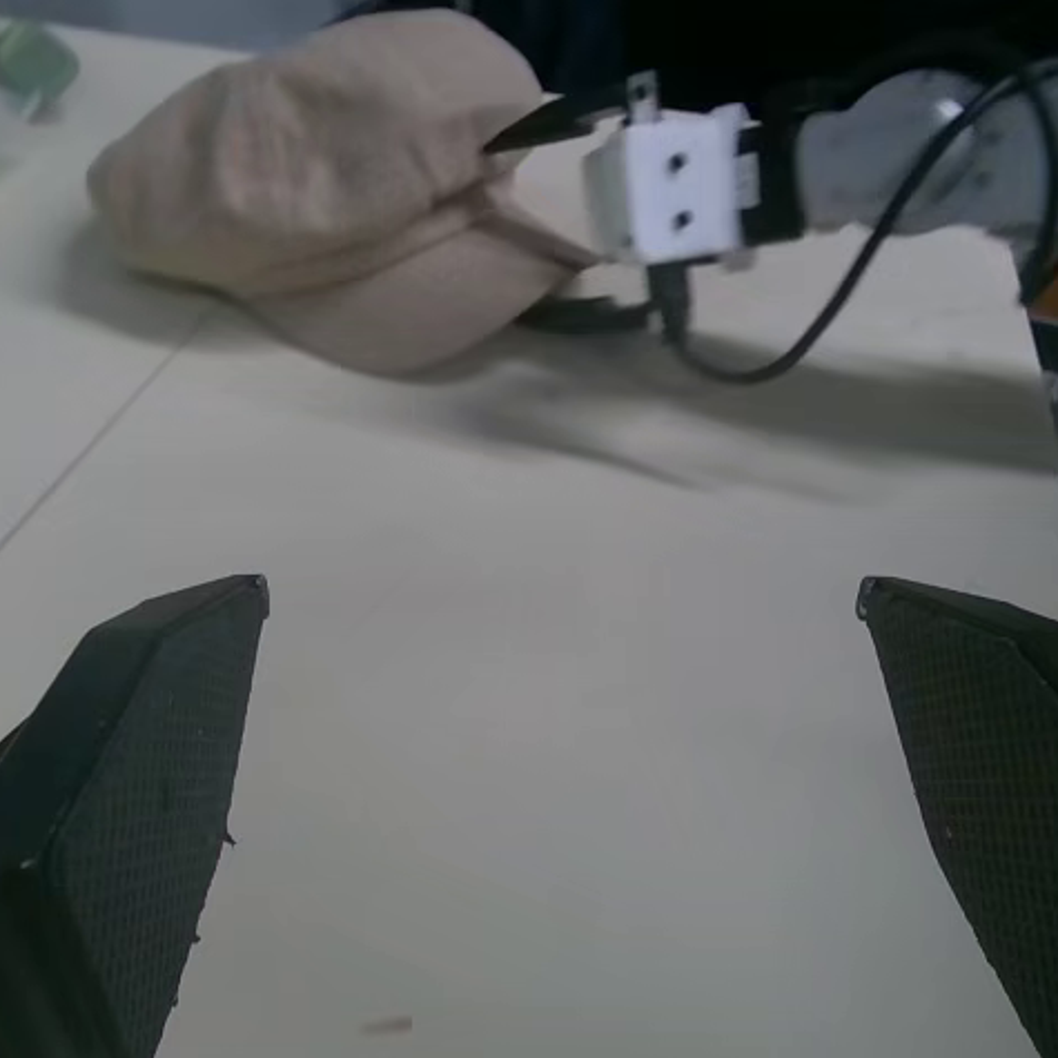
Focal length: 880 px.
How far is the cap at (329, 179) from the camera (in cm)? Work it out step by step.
Actual size ≈ 14.8 cm
Opposite edges: (282, 51), (400, 373)
Size in the image = √((400 − 282)² + (373 − 51)²) = 343 px
Distance = focal length × actual size / size in the image = 880 × 14.8 / 343 = 38.0 cm
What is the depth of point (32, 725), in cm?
6.6
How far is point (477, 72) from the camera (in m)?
0.398
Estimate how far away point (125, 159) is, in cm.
39.1
